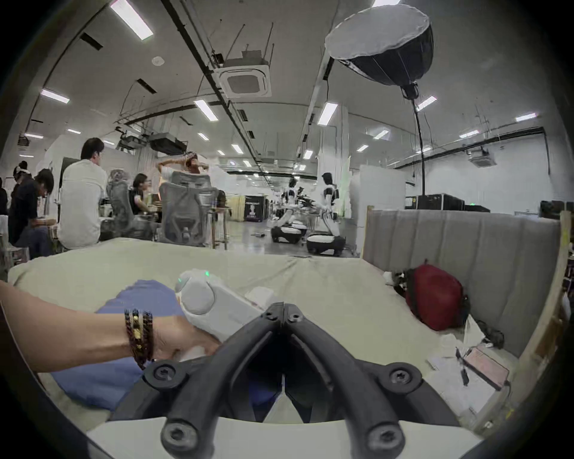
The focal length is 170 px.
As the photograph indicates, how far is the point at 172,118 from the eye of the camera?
16.877ft

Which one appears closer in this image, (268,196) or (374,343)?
(374,343)

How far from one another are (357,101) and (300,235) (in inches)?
210.11

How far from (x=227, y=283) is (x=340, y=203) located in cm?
338.2

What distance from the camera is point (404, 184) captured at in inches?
109.76

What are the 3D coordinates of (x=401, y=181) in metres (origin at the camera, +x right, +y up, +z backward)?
(2.260, 0.958, -2.789)

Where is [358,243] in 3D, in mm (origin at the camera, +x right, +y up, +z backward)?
(1364, -265, -3050)

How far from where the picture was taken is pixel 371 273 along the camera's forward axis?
815 millimetres

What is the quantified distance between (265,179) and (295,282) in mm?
7839

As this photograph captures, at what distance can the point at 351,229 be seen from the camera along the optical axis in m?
3.40

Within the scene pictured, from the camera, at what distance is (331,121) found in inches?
218.58

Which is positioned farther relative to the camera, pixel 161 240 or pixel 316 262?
pixel 161 240

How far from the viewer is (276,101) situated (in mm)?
5290

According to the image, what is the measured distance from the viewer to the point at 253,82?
2.46 m

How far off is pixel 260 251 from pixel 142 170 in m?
6.88

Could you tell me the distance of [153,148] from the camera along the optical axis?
517.7cm

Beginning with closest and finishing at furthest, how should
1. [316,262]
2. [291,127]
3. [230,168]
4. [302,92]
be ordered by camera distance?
[316,262]
[302,92]
[291,127]
[230,168]

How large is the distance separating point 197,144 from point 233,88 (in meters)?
5.21

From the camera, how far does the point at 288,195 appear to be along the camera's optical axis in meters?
3.81

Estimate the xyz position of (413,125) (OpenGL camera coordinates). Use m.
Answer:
(5.340, 4.431, -5.012)

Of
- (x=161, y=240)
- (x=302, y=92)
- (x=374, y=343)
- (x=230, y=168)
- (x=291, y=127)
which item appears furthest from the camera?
(x=230, y=168)

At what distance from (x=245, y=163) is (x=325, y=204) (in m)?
6.45

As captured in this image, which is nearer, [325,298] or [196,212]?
[325,298]
